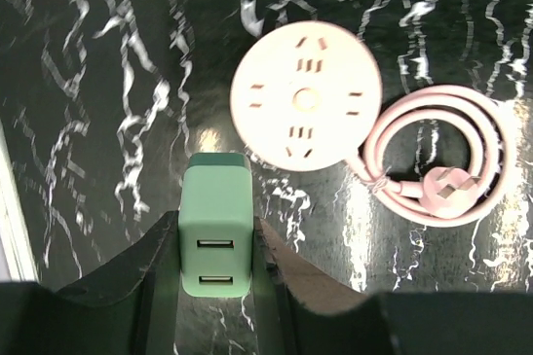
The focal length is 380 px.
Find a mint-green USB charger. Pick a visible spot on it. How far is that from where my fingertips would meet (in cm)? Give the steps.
Where the fingertips would meet: pixel (217, 221), depth: about 14.9 cm
Mint-green USB charger: pixel (215, 219), depth: about 12.8 cm
Forward = object depth - fingertip depth = 12.8 - 14.9 = -2.1 cm
Right of the fingertips: about 0.0 cm
Down from the fingertips: about -0.3 cm
Total distance = sqrt(forward^2 + right^2 + down^2) = sqrt((-2.1)^2 + 0.0^2 + (-0.3)^2) = 2.1 cm
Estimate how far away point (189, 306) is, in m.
0.346
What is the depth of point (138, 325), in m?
0.065
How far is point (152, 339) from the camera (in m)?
0.076
